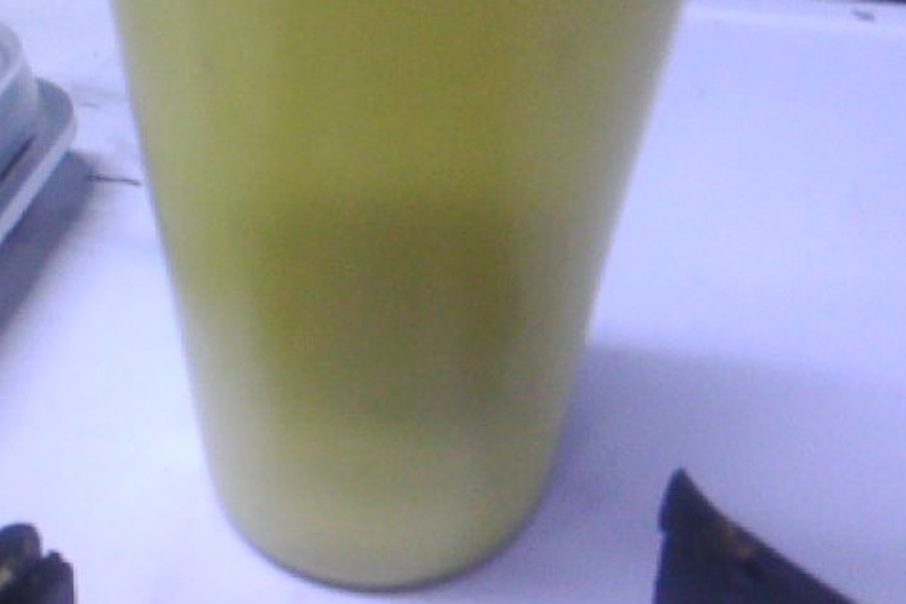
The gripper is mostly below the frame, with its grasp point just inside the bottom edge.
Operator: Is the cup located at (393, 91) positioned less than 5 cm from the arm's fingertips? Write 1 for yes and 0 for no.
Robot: 0
